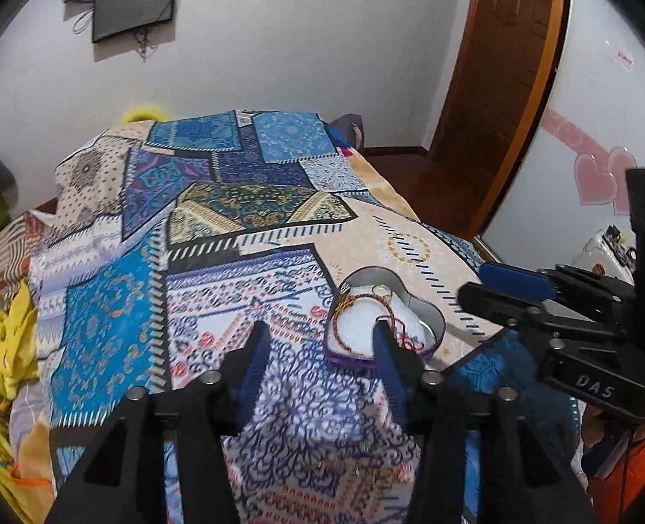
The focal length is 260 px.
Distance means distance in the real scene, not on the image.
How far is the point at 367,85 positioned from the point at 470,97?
2.605ft

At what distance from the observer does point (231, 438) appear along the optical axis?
0.15 metres

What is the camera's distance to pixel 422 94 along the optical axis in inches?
63.74

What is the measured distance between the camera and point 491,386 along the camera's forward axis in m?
0.18

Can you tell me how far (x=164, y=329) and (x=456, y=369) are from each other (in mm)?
263

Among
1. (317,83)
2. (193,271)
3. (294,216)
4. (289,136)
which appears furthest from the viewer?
(317,83)

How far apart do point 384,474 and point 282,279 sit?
0.677 ft

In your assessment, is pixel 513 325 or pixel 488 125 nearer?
pixel 513 325

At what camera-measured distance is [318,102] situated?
4.483ft

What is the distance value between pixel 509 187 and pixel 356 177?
86.3 cm

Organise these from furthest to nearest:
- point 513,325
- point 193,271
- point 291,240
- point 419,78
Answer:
point 419,78, point 291,240, point 193,271, point 513,325

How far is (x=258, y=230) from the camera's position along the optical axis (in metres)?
0.30

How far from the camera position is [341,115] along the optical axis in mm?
1508

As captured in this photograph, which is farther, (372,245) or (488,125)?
(488,125)

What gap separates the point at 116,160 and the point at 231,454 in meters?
0.54

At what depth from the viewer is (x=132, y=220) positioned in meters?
0.35

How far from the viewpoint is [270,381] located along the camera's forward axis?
0.19m

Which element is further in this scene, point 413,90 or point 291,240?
point 413,90

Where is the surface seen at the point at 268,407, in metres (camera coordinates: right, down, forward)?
(-0.042, 0.112, 0.178)

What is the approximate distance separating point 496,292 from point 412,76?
1.98m

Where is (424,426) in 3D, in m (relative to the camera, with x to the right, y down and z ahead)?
(0.030, 0.048, 0.062)

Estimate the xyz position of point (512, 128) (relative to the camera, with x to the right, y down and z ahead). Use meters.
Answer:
(1.230, -0.861, 1.204)

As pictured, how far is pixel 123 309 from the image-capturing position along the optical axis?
7.94 inches
